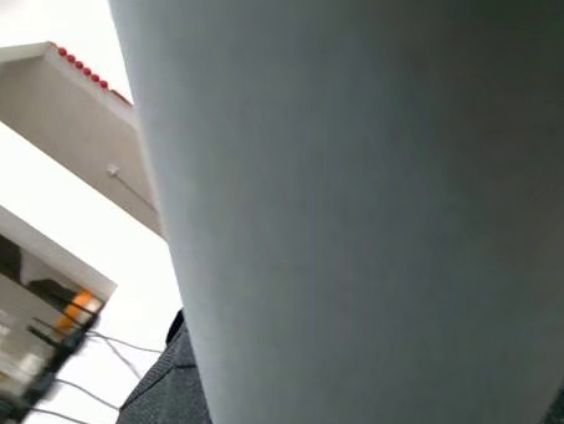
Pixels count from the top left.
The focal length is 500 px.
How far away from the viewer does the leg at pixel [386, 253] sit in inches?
Its depth is about 2.2 in.
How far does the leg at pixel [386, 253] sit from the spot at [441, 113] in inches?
Straight line: 0.6 in.
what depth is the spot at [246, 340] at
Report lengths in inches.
Maybe 2.7 in.
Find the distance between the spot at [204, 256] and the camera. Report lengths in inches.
It's 2.8 in away.
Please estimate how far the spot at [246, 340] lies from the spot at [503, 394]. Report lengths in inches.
The distance is about 1.4 in.
